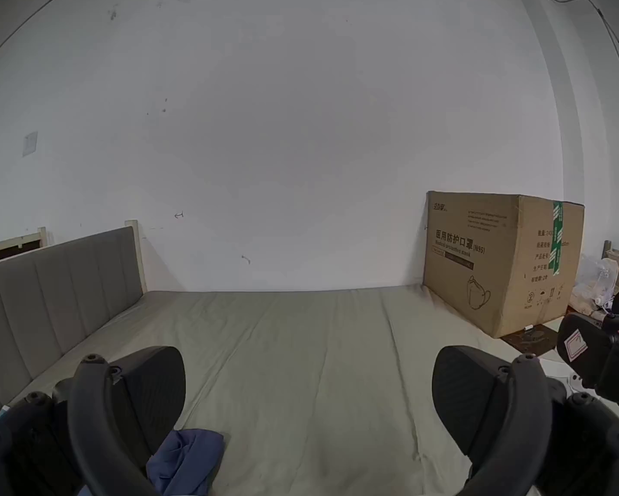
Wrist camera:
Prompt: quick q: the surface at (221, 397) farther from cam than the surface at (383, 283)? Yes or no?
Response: no

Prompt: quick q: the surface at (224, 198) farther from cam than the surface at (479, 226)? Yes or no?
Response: yes

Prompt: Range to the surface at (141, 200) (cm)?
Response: 105.4 centimeters

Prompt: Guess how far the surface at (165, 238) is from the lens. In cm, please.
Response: 110.5 centimeters

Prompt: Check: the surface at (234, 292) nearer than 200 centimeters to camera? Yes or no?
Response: yes

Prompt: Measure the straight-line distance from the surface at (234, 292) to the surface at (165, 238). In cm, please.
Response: 44.7 centimeters

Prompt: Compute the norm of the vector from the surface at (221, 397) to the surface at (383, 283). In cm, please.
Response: 96.2 centimeters

